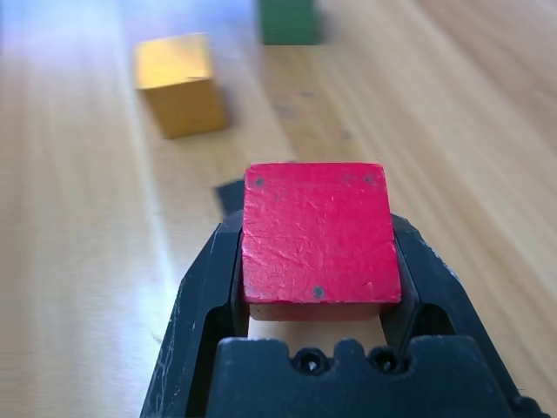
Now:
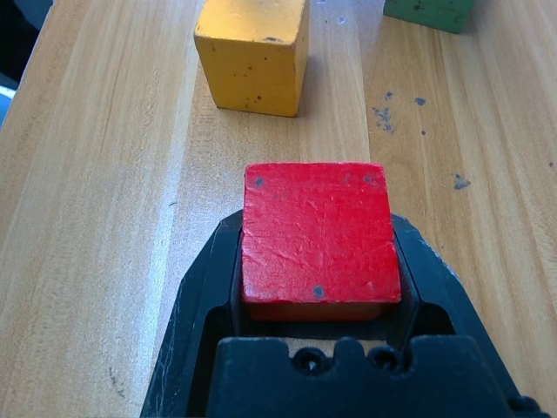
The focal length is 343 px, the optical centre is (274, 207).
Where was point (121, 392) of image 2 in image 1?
hidden
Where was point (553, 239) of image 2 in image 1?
[413, 152]
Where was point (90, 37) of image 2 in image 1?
[38, 117]
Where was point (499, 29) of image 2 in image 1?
[341, 35]
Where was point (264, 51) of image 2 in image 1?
[191, 87]
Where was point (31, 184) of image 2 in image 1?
[34, 238]
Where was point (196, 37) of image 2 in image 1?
[139, 90]
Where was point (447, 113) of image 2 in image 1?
[326, 97]
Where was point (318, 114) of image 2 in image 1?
[240, 122]
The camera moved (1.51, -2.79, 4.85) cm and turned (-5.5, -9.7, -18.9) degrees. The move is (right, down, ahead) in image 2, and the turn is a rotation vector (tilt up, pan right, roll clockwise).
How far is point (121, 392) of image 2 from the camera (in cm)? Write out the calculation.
Same point in image 1: hidden, so can't triangulate
Estimated depth ≈ 11.2 cm
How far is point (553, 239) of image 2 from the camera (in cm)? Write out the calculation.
Same point in image 1: (413, 152)
Lens distortion: small
Corrected for the turn = (413, 152) rotated by (5.5, 9.7, 18.9) degrees = (506, 175)
Shift in y = 175 - 239 = -64 px
Pixels from centre = 175 - 207 = -32 px
Depth = (focal length * move down - pixels from centre * move ahead) / shift = (343 * (-2.79) - (-32) * 4.85) / (-64) = (-956.97 - (-155.2)) / (-64) = -801.77 / (-64) = 12.5 cm
